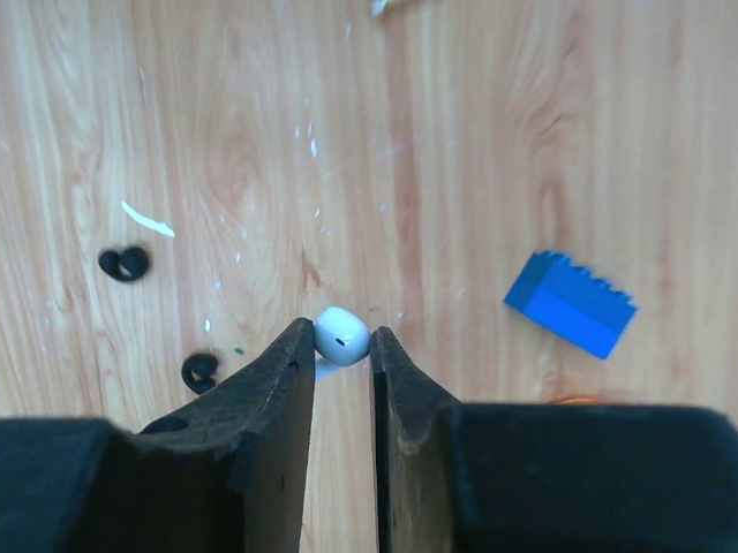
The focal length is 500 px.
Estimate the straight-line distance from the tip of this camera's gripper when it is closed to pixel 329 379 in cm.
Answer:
17.7

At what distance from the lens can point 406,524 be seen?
58 millimetres

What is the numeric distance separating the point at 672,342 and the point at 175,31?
1.231ft

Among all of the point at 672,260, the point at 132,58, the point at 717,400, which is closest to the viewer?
the point at 132,58

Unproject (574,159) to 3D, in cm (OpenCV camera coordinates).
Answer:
(13.0, -7.4, 31.4)

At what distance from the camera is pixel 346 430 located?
1.068ft

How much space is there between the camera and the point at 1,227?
0.913 feet

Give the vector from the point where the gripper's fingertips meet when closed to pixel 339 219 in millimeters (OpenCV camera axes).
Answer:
(-10, -52, 153)

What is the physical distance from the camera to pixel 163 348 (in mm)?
302

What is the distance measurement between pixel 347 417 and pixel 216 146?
18.8cm

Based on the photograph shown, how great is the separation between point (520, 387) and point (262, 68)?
0.260m

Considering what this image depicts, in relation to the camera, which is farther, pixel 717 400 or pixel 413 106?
pixel 717 400

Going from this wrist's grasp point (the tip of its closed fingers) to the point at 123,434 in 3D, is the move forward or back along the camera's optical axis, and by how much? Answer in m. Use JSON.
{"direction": "back", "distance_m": 0.109}

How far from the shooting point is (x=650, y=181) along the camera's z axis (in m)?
0.323

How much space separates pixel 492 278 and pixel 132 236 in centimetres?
22.3

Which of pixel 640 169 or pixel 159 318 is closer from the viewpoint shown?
pixel 159 318

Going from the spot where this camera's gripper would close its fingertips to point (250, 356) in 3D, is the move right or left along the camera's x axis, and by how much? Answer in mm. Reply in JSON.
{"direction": "left", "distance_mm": 66}

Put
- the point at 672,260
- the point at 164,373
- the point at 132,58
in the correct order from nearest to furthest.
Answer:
1. the point at 132,58
2. the point at 164,373
3. the point at 672,260

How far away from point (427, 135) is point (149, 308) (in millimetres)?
198

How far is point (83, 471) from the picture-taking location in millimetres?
34

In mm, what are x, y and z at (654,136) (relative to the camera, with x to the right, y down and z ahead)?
(183, -90, 318)

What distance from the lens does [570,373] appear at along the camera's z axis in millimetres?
339

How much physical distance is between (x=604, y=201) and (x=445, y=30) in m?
0.147

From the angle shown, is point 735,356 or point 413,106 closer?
point 413,106

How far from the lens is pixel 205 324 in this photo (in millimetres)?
302

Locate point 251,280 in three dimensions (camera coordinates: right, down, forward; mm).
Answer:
(-72, 2, 301)

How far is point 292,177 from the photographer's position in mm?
294
